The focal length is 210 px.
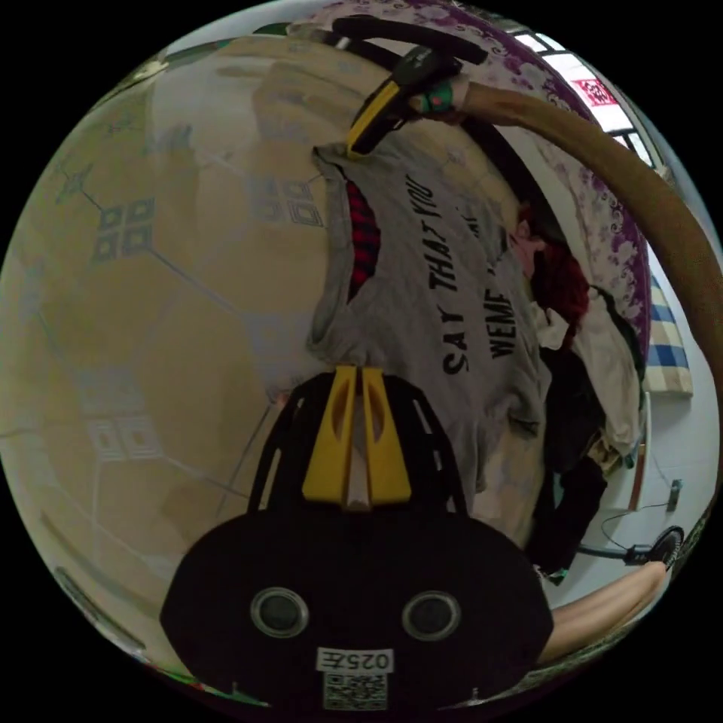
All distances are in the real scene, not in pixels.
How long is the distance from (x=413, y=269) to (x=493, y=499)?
0.436m

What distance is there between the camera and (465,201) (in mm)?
362

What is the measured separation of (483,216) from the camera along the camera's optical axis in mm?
398

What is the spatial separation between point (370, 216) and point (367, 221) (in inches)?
0.47

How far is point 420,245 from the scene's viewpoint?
0.244m

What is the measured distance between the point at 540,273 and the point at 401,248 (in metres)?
0.693

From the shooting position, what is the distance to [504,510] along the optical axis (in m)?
0.363

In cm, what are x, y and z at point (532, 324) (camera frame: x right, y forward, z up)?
(43.4, 44.2, 11.8)

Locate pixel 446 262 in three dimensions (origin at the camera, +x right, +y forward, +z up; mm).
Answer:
(118, 271, 155)

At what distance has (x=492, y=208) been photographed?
0.465m

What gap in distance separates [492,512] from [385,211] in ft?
1.809

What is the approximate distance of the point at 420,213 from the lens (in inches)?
10.01

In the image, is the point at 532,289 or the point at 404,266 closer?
the point at 404,266

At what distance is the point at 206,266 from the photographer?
124 millimetres

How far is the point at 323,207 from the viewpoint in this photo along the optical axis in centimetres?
17.7

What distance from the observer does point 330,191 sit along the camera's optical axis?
0.594 ft

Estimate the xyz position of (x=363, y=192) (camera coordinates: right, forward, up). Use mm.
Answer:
(-3, 202, 213)

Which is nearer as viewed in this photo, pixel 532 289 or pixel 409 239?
pixel 409 239

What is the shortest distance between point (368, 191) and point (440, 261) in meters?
0.134

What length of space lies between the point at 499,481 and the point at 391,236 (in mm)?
465
